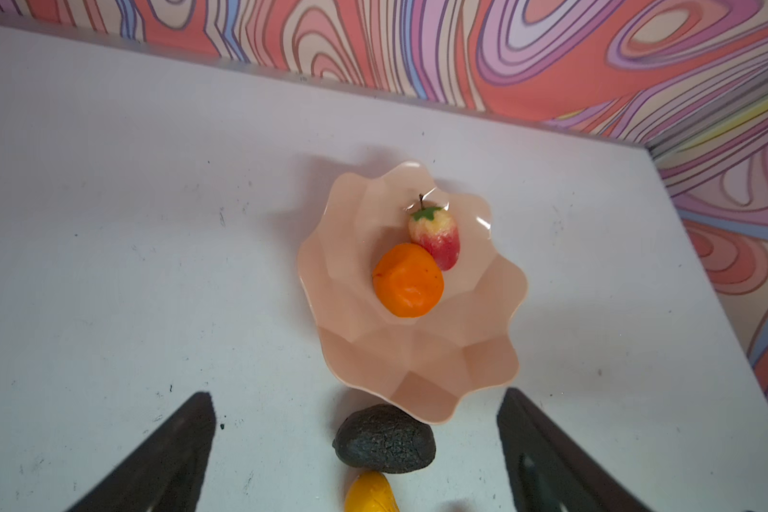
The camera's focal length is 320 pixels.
Estimate the straight-line distance from the gripper tips to the small orange at 408,282. I need it in metres. Round it.
Answer:
0.23
Approach-axis distance from fingertips to the peach-pink bowl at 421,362, please. I need it in metres. Round it.
Answer:
0.18
Is it a move to the right to line the TCP up with the peach-pink bowl? Reply YES or NO.
Answer:
YES
